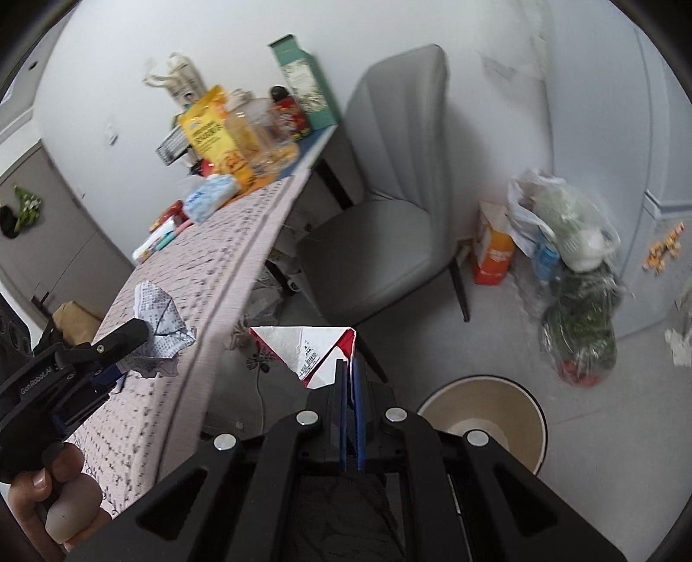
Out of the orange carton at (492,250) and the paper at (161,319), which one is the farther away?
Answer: The orange carton
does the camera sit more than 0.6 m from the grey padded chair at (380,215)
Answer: Yep
